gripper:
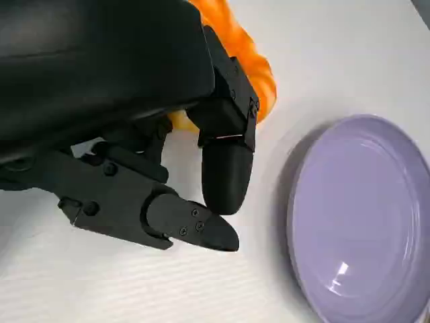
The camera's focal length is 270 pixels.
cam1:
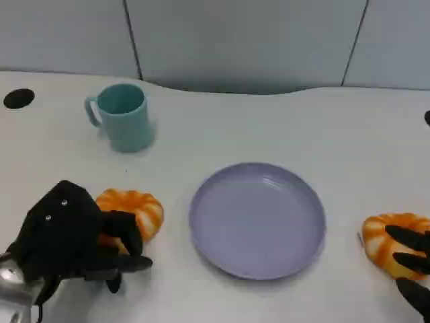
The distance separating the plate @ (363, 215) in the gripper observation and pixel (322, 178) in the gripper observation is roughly sixty-three millimetres.
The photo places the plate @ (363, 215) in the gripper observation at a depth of two hundred fifty-eight millimetres.
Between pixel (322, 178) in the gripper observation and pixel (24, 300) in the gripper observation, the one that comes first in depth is pixel (24, 300) in the gripper observation.
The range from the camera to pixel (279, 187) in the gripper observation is two hundred twenty-two millimetres.
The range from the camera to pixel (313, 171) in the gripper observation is two hundred thirty-five millimetres.
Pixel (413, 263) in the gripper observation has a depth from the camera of two hundred seventy-three millimetres.
